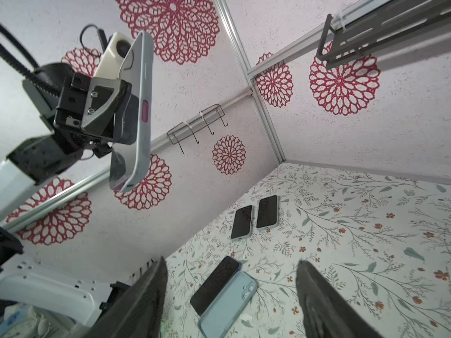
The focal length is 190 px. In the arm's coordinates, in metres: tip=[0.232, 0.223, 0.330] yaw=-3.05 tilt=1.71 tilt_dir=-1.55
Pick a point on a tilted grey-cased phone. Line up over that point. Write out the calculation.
Tilted grey-cased phone: at (139, 87)
Going straight down, the gripper lands: below the image
Gap right in the image ≈ -0.036 m
Gap up in the image ≈ 0.114 m
Image right, in the arm's axes = (cos(yaw), sin(yaw)) = (cos(-3.05), sin(-3.05)) = (-0.996, -0.091)
Image up, in the arm's axes = (-sin(yaw), cos(yaw)) = (0.091, -0.996)
Move = gap right * image right + gap up * image up = -0.036 * (-0.996, -0.091) + 0.114 * (0.091, -0.996) = (0.046, -0.110) m
Target = tip + move = (0.232, 0.223) + (0.046, -0.110) = (0.278, 0.113) m
Distance to move = sqrt(0.046^2 + (-0.110)^2) = 0.119 m
Already lined up (within 0.02 m)? 0.119 >= 0.02, so no
